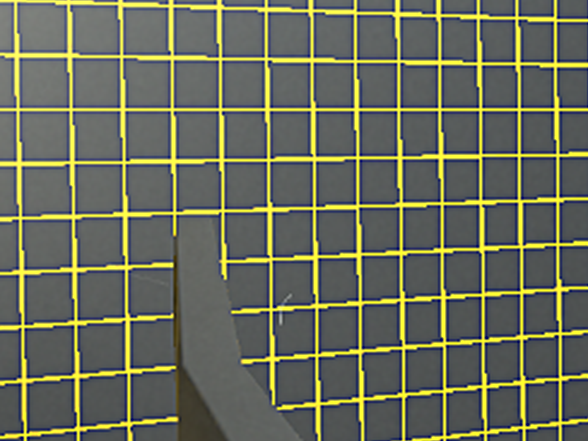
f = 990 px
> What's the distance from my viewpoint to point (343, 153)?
11.0 inches
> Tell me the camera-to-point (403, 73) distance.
11.3 inches
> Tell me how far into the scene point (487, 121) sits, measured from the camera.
11.8 inches
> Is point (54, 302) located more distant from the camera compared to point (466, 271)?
no
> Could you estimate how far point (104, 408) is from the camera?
10.0 inches
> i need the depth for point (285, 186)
10.8 inches
